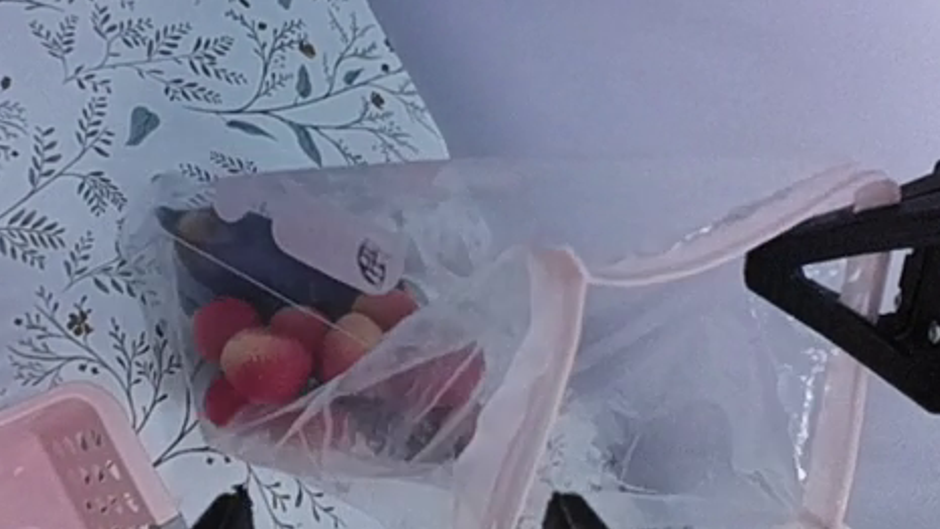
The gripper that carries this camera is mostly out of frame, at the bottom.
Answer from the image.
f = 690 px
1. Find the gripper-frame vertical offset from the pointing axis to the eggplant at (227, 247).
down by 4.2 in
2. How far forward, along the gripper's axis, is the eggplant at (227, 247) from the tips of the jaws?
approx. 10.1 in
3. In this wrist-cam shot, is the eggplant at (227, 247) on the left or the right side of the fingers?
left
